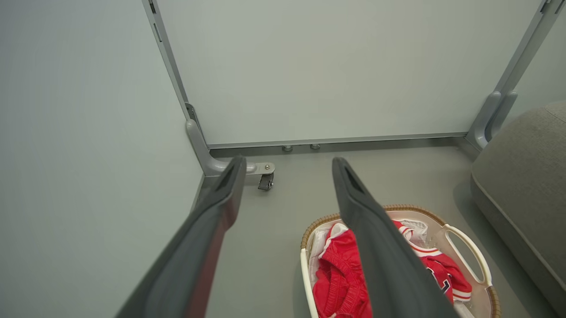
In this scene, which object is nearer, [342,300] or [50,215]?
[50,215]

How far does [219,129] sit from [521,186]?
0.758m

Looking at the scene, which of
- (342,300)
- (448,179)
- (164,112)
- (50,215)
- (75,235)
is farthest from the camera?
(448,179)

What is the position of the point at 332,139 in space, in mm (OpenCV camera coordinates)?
(168, -43, 742)

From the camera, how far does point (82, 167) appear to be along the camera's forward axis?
241 mm

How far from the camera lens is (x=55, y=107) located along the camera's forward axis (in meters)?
0.211

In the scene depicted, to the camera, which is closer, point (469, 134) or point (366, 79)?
point (366, 79)

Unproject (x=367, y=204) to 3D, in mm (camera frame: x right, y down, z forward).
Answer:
(31, 19, 78)

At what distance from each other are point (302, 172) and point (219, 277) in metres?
0.388

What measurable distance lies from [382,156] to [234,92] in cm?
55.4

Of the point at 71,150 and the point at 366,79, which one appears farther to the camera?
the point at 366,79

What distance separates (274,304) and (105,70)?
20.08 inches

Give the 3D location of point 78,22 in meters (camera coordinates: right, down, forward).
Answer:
(-0.240, -0.151, 0.237)

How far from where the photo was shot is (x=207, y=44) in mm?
525

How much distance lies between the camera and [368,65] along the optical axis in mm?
584

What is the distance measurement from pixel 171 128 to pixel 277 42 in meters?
0.324

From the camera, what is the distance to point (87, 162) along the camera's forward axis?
0.814 feet

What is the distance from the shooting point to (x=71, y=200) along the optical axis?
0.225 metres

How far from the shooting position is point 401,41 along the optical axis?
54.9cm

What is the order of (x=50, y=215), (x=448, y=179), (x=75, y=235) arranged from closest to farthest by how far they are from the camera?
(x=50, y=215), (x=75, y=235), (x=448, y=179)

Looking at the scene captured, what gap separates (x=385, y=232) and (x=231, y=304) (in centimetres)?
50.1

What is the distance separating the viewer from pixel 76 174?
0.234 m

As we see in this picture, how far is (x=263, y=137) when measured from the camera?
2.350 feet
